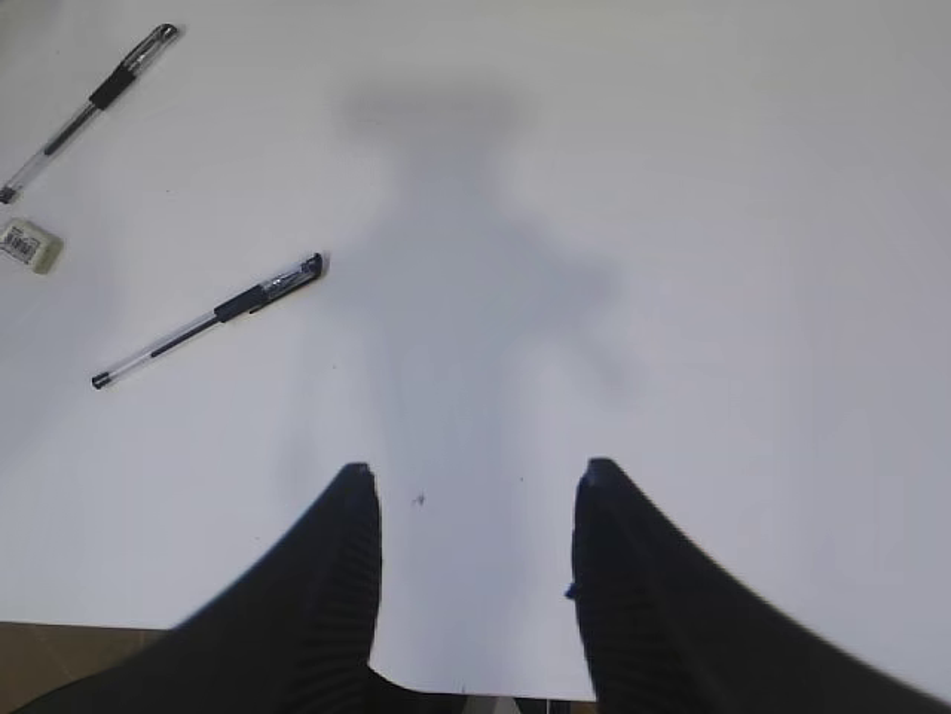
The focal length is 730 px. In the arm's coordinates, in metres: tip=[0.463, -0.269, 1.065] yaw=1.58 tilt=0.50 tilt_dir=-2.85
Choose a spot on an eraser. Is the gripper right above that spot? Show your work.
Eraser: pixel (27, 244)
Spot straight below the gripper: (536, 401)
Gap right in the picture ≈ -0.303 m
Gap up in the picture ≈ 0.092 m
Picture right, in the arm's axes = (cos(yaw), sin(yaw)) = (cos(1.58), sin(1.58)) = (-0.009, 1.000)
Picture up, in the arm's axes = (-sin(yaw), cos(yaw)) = (-1.000, -0.009)
Move = gap right × picture right + gap up × picture up = -0.303 × (-0.009, 1.000) + 0.092 × (-1.000, -0.009) = (-0.089, -0.304) m
Target = tip + move = (0.463, -0.269) + (-0.089, -0.304) = (0.374, -0.573) m
Distance to move = √((-0.089)² + (-0.304)²) = 0.317 m
Lined up (within 0.02 m)? 0.317 ≥ 0.02, so no
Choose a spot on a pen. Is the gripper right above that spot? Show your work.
Pen: pixel (275, 289)
Spot straight below the gripper: (536, 401)
Gap right in the picture ≈ -0.149 m
Gap up in the picture ≈ 0.063 m
Picture right, in the arm's axes = (cos(yaw), sin(yaw)) = (cos(1.58), sin(1.58)) = (-0.009, 1.000)
Picture up, in the arm's axes = (-sin(yaw), cos(yaw)) = (-1.000, -0.009)
Move = gap right × picture right + gap up × picture up = -0.149 × (-0.009, 1.000) + 0.063 × (-1.000, -0.009) = (-0.062, -0.150) m
Target = tip + move = (0.463, -0.269) + (-0.062, -0.150) = (0.401, -0.419) m
Distance to move = √((-0.062)² + (-0.150)²) = 0.162 m
Lined up (within 0.02 m)? 0.162 ≥ 0.02, so no
